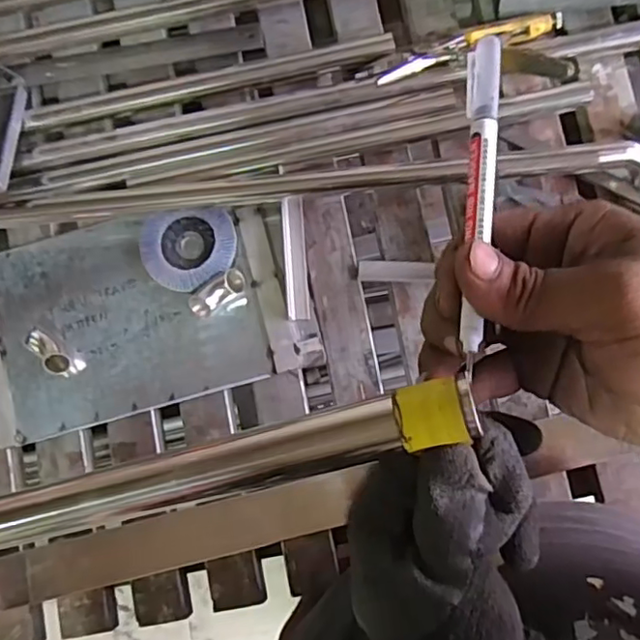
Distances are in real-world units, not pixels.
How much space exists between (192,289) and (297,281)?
10.3cm

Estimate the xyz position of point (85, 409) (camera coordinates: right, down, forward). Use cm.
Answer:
(-23.3, 9.1, 58.8)

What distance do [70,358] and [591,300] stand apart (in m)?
0.53

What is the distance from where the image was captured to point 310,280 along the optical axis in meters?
0.60

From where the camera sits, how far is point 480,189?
25.7 centimetres

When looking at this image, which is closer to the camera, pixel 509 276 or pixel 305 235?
pixel 509 276

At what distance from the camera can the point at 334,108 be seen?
61.9 centimetres

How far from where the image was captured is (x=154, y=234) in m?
0.61

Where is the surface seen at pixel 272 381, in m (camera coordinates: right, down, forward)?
(-0.047, 0.063, 0.582)

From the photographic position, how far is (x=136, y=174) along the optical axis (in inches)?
24.31

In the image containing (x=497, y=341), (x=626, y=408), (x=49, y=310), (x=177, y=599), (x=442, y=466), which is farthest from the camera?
(x=49, y=310)

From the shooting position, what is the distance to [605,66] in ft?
2.02

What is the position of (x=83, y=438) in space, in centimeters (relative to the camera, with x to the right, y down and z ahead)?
(-23.7, 12.1, 58.9)

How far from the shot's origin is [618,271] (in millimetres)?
209

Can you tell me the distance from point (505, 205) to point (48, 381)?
0.48m

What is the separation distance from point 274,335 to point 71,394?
0.21 m

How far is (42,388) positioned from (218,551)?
0.794ft

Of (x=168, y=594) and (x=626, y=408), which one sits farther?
(x=168, y=594)

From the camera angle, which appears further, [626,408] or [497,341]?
[497,341]

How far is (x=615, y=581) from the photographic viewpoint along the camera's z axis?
30.1 cm

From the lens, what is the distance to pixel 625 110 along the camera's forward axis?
23.85 inches

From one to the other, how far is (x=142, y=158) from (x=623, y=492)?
1.879 ft

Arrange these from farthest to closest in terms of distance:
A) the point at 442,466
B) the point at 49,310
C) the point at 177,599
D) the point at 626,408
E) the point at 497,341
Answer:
1. the point at 49,310
2. the point at 177,599
3. the point at 497,341
4. the point at 626,408
5. the point at 442,466
